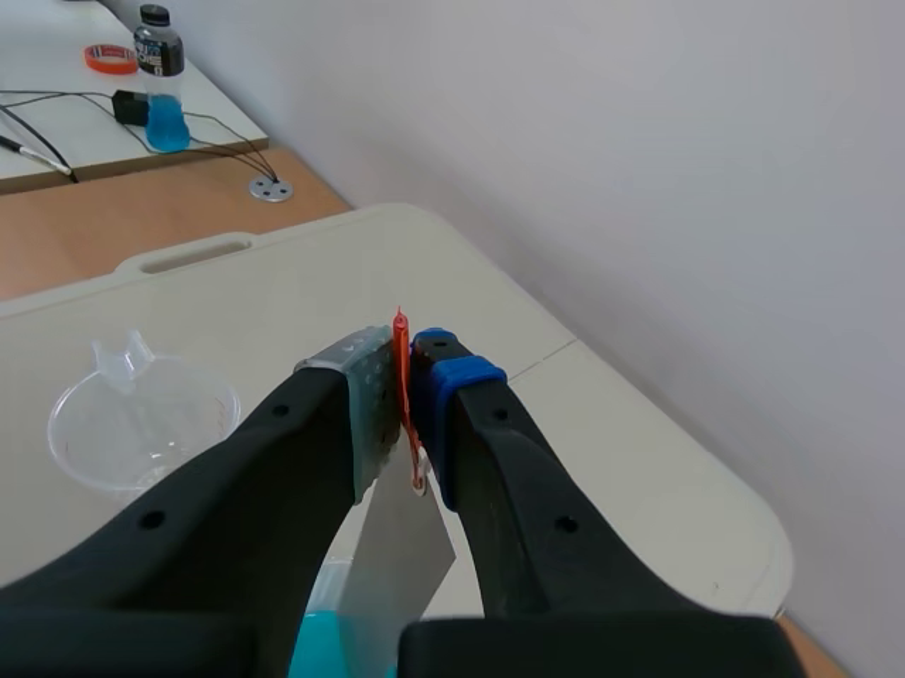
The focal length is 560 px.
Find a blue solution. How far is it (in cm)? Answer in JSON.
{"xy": [167, 130], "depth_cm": 95.2}
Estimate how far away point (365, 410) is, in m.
0.110
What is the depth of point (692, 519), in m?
0.463
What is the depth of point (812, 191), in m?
0.496
